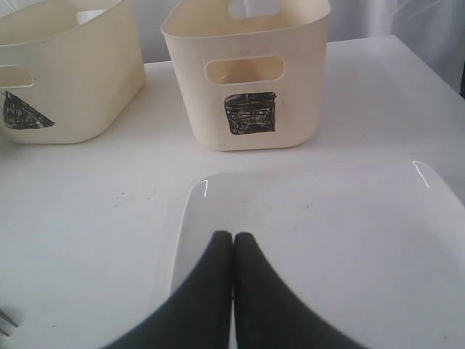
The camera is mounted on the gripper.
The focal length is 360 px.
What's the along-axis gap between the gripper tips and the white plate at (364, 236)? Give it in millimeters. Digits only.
172
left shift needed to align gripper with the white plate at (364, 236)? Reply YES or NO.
NO
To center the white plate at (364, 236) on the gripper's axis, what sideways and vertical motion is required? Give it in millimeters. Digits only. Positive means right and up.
120, -104
